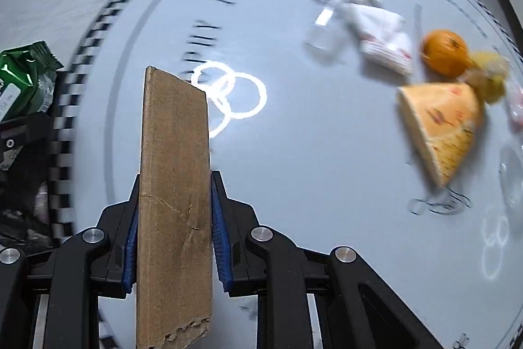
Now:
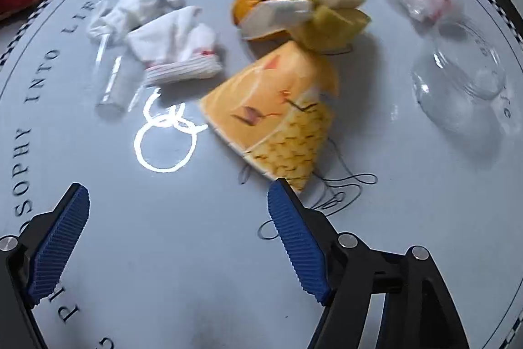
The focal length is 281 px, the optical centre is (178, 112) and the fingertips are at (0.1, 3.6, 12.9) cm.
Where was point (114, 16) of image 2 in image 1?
out of view
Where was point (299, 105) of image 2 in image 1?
[465, 127]
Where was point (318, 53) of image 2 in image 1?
[482, 102]
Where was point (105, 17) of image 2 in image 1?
out of view
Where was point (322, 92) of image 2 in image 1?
[475, 127]
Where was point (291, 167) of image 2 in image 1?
[447, 166]
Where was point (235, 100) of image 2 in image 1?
[430, 100]
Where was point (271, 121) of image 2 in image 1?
[448, 128]
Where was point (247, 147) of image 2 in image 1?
[430, 137]
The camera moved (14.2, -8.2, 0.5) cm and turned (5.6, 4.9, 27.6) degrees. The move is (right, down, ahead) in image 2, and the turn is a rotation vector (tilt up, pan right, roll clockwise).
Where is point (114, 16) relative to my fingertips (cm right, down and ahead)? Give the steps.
Match in image 1: out of view, so can't triangulate
Depth by eye: about 28.8 cm
Right of the camera: about -7.0 cm
Down from the camera: about -10.6 cm
Offset = (right, down, depth) - fingertips = (-7.0, -10.6, 28.8) - (0.1, 3.6, 12.9) = (-7.1, -14.2, 15.9) cm
If I closed now, would that point be between the fingertips? no
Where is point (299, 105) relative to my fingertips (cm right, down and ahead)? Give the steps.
Match in image 1: (465, 127)
Lens distortion: too large to triangulate
Depth by eye: about 16.6 cm
Right of the camera: about 7.6 cm
Down from the camera: about -0.5 cm
Offset = (right, down, depth) - fingertips = (7.6, -0.5, 16.6) - (0.1, 3.6, 12.9) = (7.5, -4.1, 3.7) cm
If I closed now, would that point be between the fingertips? no
